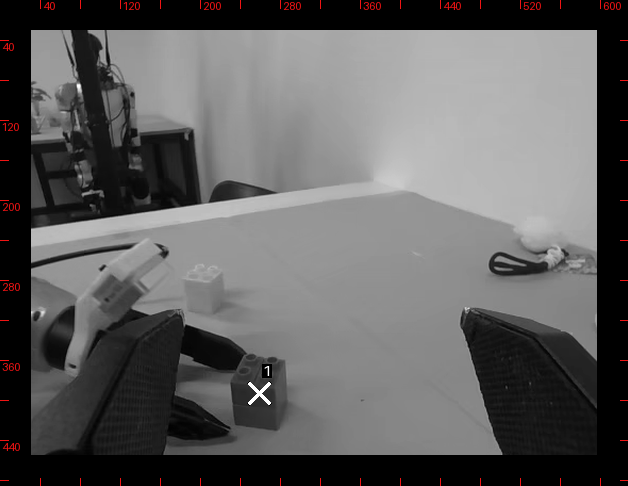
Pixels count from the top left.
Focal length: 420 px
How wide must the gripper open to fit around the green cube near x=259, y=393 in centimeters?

The width of the green cube near x=259, y=393 is 3.8 centimeters.

